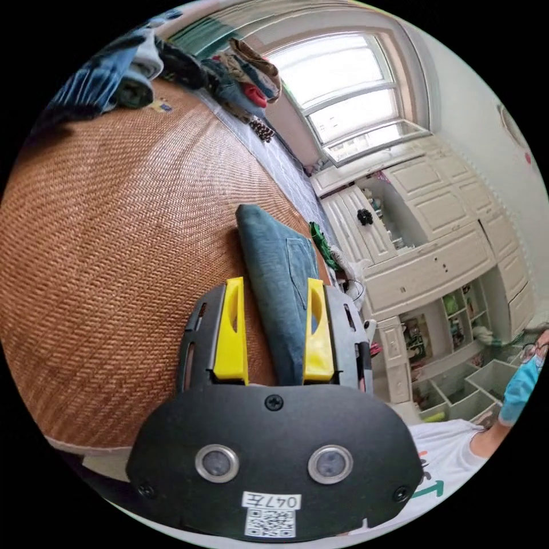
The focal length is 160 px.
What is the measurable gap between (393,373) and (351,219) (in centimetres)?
238.8

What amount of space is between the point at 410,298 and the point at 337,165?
2.625 m

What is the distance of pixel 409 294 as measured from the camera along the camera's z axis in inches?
68.18

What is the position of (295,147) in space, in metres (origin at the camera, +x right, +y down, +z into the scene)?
(0.392, -2.681, 2.641)

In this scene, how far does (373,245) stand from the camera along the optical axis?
2.136 m

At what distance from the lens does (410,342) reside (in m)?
2.071

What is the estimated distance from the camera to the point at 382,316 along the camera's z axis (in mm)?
1864

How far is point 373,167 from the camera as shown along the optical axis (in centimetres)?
219.8

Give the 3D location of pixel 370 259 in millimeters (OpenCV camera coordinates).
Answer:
(1386, -281, 2116)

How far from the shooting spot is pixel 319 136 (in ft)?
8.806

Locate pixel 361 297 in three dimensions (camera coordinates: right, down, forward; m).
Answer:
(1.051, 0.222, 1.828)

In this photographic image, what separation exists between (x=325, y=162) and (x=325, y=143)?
1.785 feet

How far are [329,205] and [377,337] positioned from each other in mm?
2300

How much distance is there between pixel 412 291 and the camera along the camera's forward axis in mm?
1715

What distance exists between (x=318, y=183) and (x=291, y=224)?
2.656 m

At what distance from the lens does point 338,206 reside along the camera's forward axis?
8.386 feet

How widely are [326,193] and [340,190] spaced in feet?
0.879

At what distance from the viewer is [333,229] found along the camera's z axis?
99.34 inches
